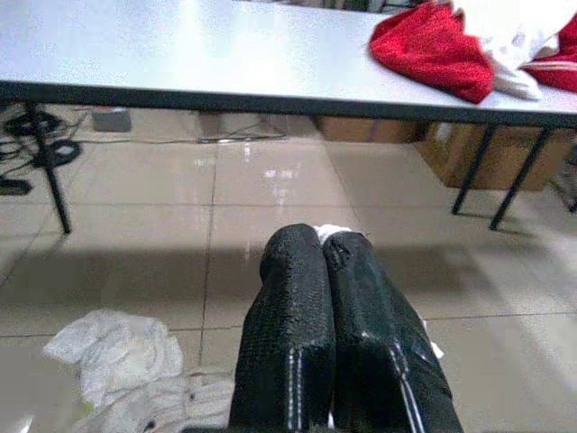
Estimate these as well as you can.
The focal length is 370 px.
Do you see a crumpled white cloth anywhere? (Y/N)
Y

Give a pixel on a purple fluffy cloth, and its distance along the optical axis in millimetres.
can't see any purple fluffy cloth

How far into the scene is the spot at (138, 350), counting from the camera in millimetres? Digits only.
858

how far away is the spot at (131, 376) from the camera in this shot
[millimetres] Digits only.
804

